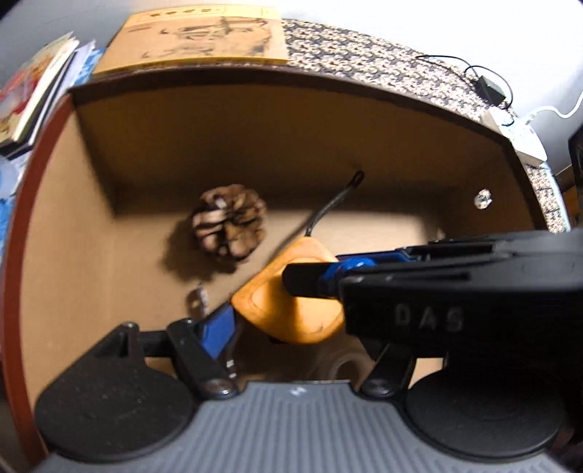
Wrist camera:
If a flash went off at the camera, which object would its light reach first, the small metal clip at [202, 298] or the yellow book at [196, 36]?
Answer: the small metal clip
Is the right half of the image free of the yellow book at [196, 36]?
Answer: yes
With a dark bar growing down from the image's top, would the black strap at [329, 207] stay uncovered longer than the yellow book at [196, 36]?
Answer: yes
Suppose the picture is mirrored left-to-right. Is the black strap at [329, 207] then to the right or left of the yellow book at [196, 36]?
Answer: left
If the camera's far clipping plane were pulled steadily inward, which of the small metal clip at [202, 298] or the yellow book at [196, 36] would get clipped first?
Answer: the yellow book
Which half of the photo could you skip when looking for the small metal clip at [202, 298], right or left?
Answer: right
